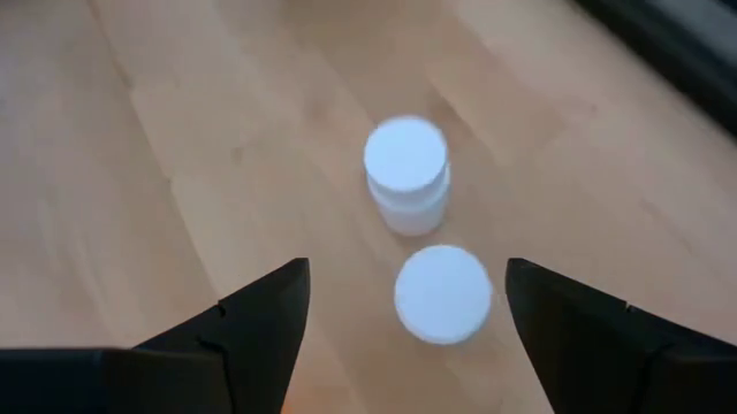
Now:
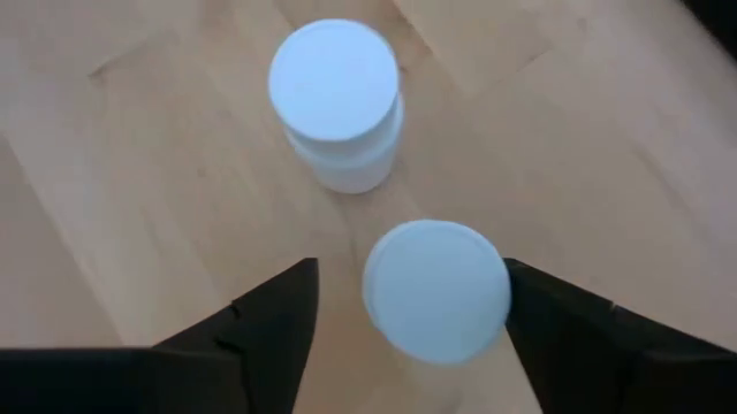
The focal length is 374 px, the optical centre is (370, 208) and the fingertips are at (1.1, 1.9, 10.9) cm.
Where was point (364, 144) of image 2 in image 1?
[423, 194]
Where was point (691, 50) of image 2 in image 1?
[688, 126]
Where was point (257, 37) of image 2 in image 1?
[346, 128]
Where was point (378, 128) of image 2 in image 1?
[433, 184]
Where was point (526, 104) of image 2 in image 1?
[550, 170]
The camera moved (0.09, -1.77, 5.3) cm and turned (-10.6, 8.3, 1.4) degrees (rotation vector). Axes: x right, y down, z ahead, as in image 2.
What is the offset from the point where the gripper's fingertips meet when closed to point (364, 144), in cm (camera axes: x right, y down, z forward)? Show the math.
Match in image 1: (423, 194)
Lens distortion: small
Without the rotation = (423, 194) rotated by (10.6, -8.3, -1.4) degrees = (368, 123)
Shift in y = 123 − 144 = -21 px
Pixels from centre = 123 − 208 = -85 px
Depth = (focal length × move down − pixels from centre × move ahead) ÷ shift = (374 × (-1.77) − (-85) × 5.3) ÷ (-21) = (-661.98 − (-450.5)) ÷ (-21) = -211.48 ÷ (-21) = 10.1 cm
Right of the camera = (x − centre x) × depth ÷ focal length = (364 − 370) × 10.1 ÷ 374 = -0.2 cm
Down from the camera = (y − centre y) × depth ÷ focal length = (144 − 208) × 10.1 ÷ 374 = -1.7 cm
From the fingertips = (right, down, depth) − fingertips = (-0.2, -1.7, 10.1) − (1.1, 1.9, 10.9) = (-1.3, -3.6, -0.8) cm
Between the fingers? no
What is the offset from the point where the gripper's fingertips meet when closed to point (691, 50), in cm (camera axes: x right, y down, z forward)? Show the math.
Match in image 1: (688, 126)
Lens distortion: small
Without the rotation = (688, 126) rotated by (10.6, -8.3, -1.4) degrees = (616, 56)
Shift in x = 616 − 691 = -75 px
Pixels from centre = 616 − 370 = 246 px
Depth = (focal length × move right − pixels from centre × move ahead) ÷ shift = (374 × 0.09 − 246 × 5.3) ÷ (-75) = (33.66 − 1303.8) ÷ (-75) = -1270.14 ÷ (-75) = 16.9 cm
Right of the camera ≈ 14.7 cm
Down from the camera ≈ -7.3 cm
From the fingertips = (right, down, depth) − fingertips = (14.7, -7.3, 16.9) − (1.1, 1.9, 10.9) = (13.6, -9.2, 6.0) cm
Between the fingers? no
